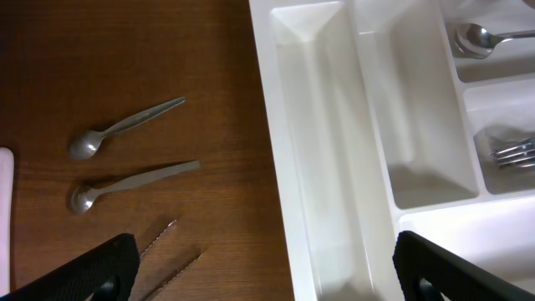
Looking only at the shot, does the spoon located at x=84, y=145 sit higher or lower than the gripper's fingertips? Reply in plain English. The spoon located at x=84, y=145 is higher in the shot.
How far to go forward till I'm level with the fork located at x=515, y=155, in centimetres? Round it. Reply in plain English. In the pointing direction, the distance still to close between the jaws and the fork located at x=515, y=155 is 18 centimetres.
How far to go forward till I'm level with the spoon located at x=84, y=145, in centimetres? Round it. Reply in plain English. In the pointing direction, the distance still to close between the jaws and the spoon located at x=84, y=145 is 17 centimetres.
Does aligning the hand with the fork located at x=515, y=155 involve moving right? yes
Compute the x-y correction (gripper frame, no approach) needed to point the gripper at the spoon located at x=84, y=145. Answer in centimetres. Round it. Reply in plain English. To center the spoon located at x=84, y=145 on the tool axis, the gripper moves 18 centimetres left and 4 centimetres down.
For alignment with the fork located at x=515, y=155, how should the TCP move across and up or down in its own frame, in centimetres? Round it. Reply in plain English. The alignment correction needed for the fork located at x=515, y=155 in the gripper's frame is 25 centimetres right and 5 centimetres down.
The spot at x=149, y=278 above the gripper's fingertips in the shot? No.
